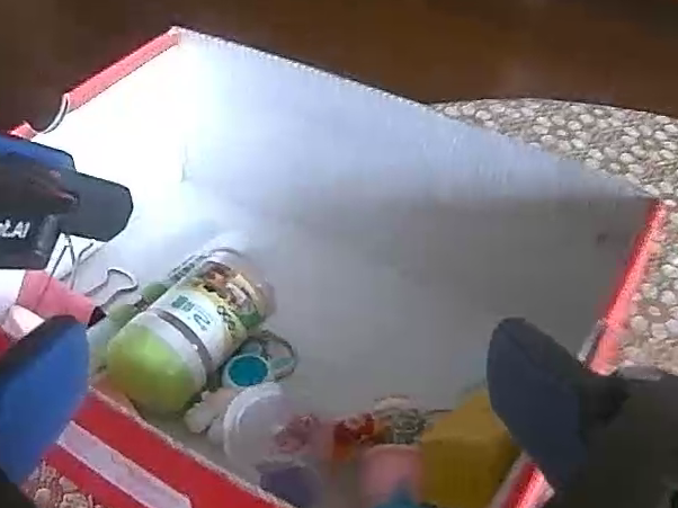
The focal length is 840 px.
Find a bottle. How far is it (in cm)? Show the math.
Location: (169, 355)
Edge pixels: (159, 297), (223, 364)
Size in the image = √((223 − 159)² + (364 − 297)²) = 93 px
True size ≈ 4.3 cm
Distance = focal length × true size ÷ size in the image = 840 × 4.3 ÷ 93 = 38.8 cm
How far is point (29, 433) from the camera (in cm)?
10.0
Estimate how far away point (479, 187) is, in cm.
40.2
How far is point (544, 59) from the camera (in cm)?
167.0
